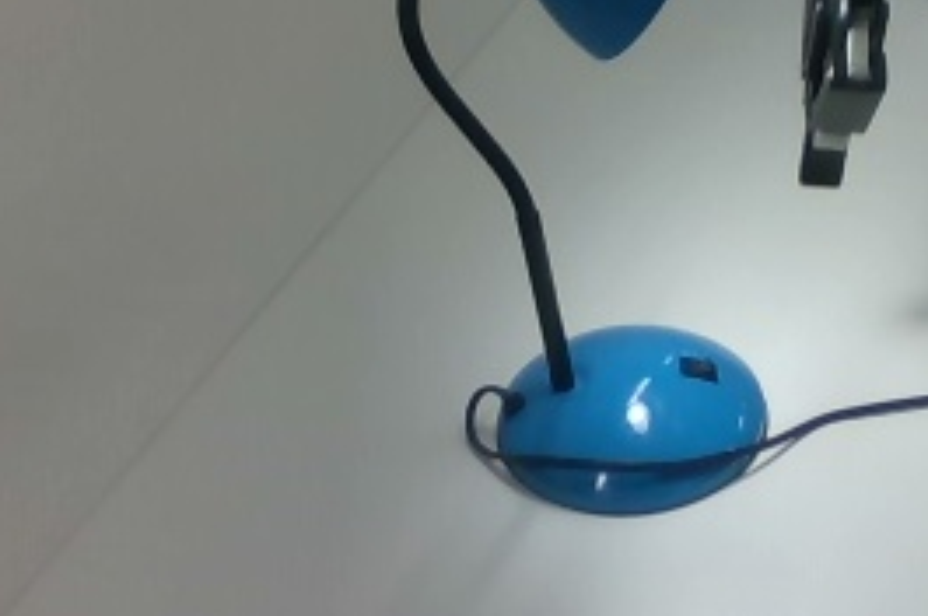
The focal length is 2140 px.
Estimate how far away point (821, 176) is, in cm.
106.0
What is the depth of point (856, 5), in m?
0.985
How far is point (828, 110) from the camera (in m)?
1.005
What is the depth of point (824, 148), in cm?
105.2
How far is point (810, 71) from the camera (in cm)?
102.6
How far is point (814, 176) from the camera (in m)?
1.060
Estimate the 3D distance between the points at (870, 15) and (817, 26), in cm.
3.2
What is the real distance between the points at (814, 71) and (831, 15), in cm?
3.5
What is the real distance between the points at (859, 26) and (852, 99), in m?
0.035
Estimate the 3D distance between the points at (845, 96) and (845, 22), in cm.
3.4
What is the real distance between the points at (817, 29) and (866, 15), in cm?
3.2
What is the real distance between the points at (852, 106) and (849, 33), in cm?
3.5
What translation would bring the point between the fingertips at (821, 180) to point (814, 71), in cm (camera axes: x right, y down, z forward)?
-0.7, -5.1, -5.1
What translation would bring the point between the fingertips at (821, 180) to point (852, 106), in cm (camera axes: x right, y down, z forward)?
0.9, -3.2, -7.7
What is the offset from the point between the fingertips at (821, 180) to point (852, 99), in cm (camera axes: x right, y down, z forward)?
0.9, -3.5, -7.7
